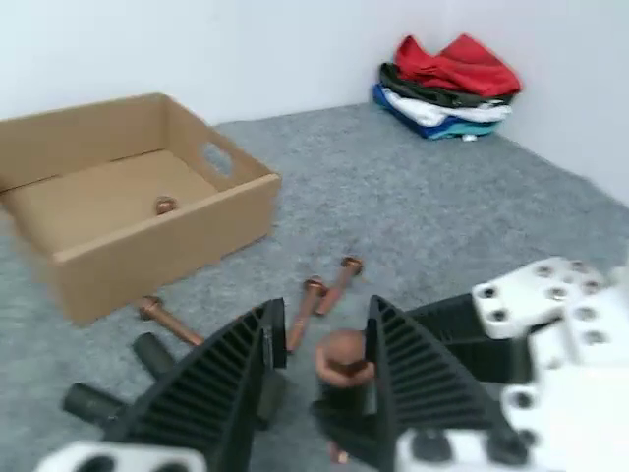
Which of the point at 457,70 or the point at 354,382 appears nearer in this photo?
the point at 354,382

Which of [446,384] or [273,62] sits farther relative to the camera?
[273,62]

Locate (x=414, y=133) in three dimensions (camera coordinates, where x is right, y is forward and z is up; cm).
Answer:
(15.3, 66.9, 15.5)

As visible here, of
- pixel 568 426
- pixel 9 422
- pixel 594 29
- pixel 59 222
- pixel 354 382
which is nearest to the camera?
pixel 568 426

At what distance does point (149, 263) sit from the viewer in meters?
0.321

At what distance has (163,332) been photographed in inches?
12.75

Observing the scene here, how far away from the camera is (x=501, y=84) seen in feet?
2.157

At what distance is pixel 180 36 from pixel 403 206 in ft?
1.024

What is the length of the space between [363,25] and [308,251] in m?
0.385

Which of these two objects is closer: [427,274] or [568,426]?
[568,426]

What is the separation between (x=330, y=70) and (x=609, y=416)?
2.006 ft

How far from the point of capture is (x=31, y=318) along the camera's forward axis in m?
0.314

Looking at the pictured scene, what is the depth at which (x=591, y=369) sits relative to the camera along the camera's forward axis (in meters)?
0.114

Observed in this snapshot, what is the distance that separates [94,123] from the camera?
1.423ft

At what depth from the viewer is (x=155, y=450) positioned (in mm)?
73

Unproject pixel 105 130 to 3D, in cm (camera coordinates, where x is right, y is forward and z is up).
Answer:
(-20.7, 44.5, 10.5)

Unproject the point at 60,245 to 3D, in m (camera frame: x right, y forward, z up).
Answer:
(-0.208, 0.368, -0.008)

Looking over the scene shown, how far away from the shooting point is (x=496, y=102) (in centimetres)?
66.8

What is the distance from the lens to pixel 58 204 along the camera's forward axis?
1.330 feet

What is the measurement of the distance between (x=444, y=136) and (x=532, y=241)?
0.772 feet

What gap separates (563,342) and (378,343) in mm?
58

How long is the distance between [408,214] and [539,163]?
0.972 feet

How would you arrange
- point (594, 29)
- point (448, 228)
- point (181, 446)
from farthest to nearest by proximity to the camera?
point (594, 29) → point (448, 228) → point (181, 446)
